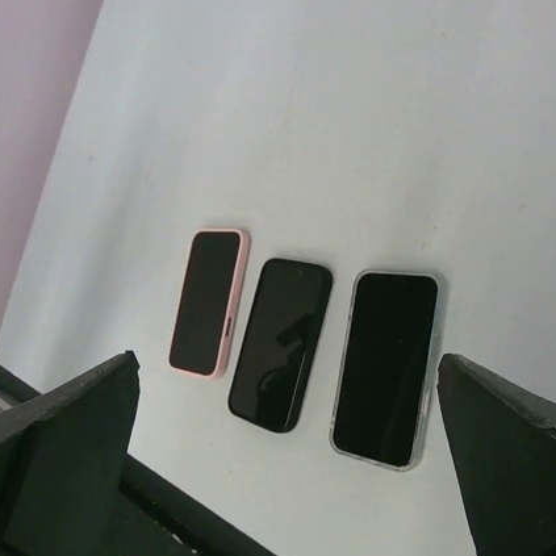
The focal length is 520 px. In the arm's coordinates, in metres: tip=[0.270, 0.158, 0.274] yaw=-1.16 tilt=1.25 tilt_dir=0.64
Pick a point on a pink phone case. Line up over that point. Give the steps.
Pink phone case: pixel (229, 318)
Where the gripper would land: (506, 416)
Error right in the image: about -0.246 m
Error up in the image: about 0.106 m
Image right, in the arm's axes = (cos(yaw), sin(yaw)) = (cos(-1.16), sin(-1.16)) = (0.399, -0.917)
Image up, in the arm's axes = (-sin(yaw), cos(yaw)) = (0.917, 0.399)
Move = error right * image right + error up * image up = -0.246 * (0.399, -0.917) + 0.106 * (0.917, 0.399) = (-0.001, 0.268) m
Goal = tip + move = (0.270, 0.158) + (-0.001, 0.268) = (0.269, 0.426) m
Distance to move = sqrt((-0.001)^2 + 0.268^2) = 0.268 m
Lined up already (within 0.02 m)? 0.268 >= 0.02, so no
